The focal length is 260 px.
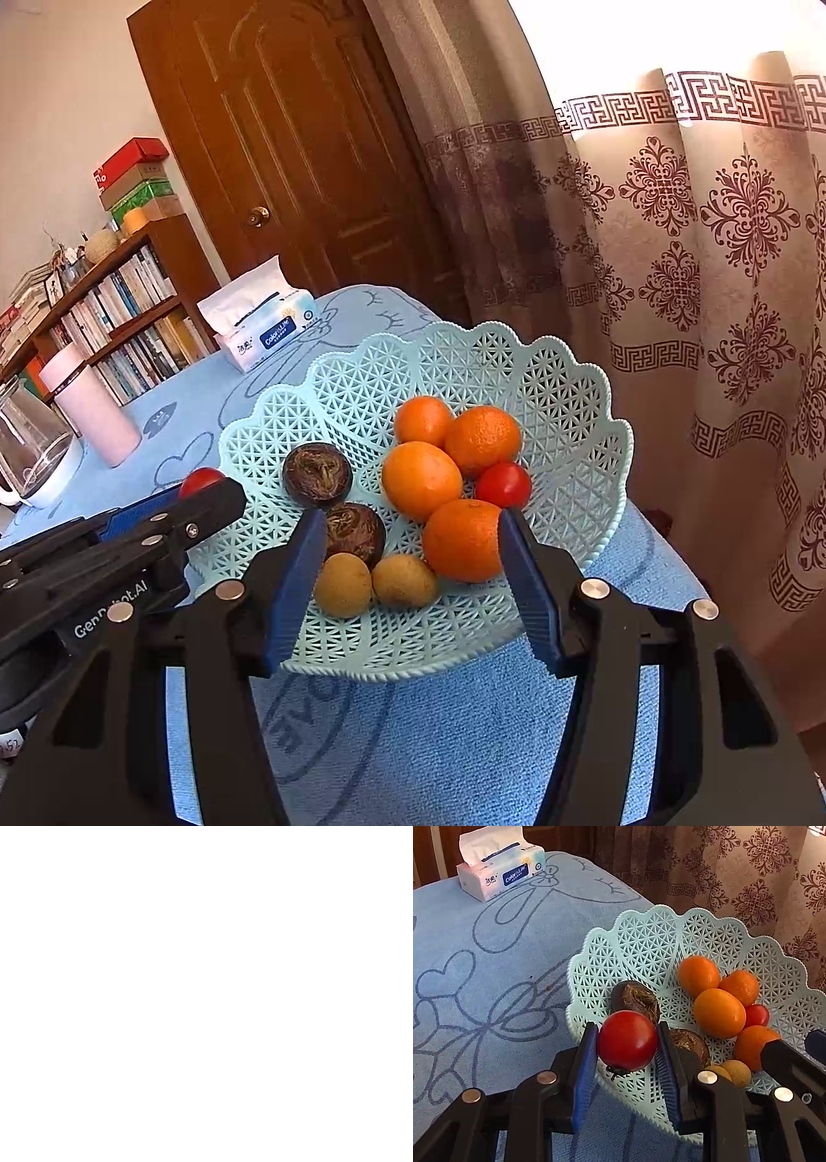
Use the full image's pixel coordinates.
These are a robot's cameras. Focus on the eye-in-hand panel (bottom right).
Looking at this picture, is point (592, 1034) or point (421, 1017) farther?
point (421, 1017)

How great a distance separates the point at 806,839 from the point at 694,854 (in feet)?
1.731

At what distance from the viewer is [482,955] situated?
240 millimetres

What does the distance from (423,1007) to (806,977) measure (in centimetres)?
36.2

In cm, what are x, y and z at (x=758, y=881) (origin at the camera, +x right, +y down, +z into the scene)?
(35.3, -27.7, 52.9)

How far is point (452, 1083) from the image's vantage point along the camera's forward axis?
15.4 centimetres

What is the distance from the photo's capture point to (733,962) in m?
0.237

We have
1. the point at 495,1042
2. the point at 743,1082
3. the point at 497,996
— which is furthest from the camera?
the point at 497,996

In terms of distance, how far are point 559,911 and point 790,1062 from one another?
288 millimetres

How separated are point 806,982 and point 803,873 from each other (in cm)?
29.0

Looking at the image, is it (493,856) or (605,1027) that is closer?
(605,1027)

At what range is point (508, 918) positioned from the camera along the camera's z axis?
0.933 ft

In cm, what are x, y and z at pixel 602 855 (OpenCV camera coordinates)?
(-7.3, -55.9, 92.4)

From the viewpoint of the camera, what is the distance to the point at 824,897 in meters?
0.354

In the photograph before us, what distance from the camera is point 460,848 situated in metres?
0.266

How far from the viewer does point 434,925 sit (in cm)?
27.1

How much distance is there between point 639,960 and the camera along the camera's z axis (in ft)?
0.743
